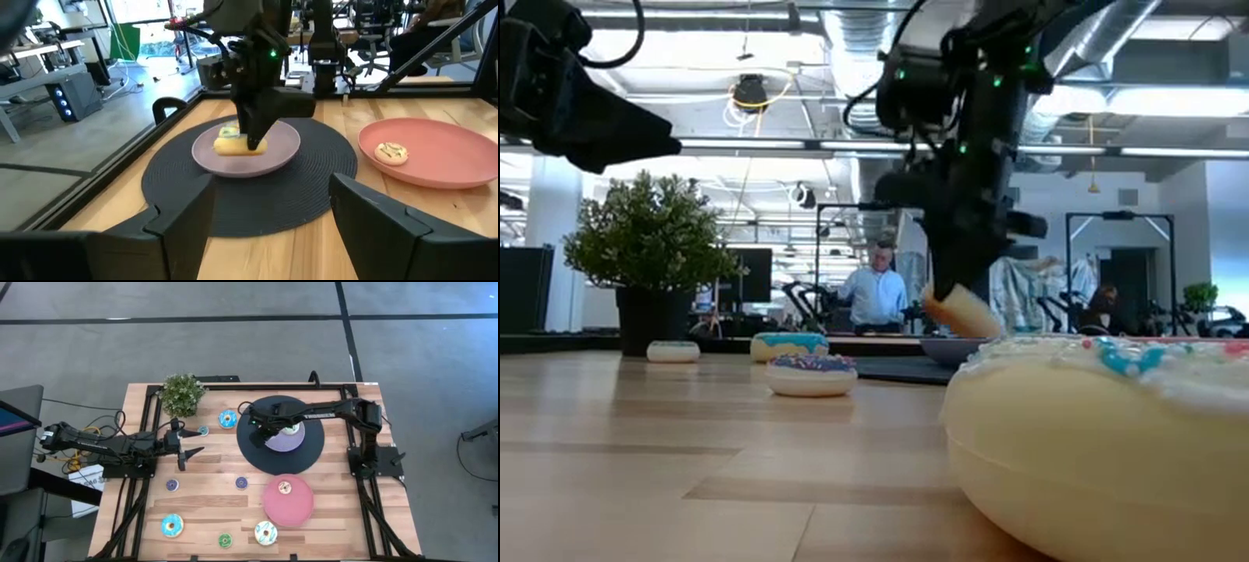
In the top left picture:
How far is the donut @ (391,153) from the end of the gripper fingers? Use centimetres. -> 35.8 cm
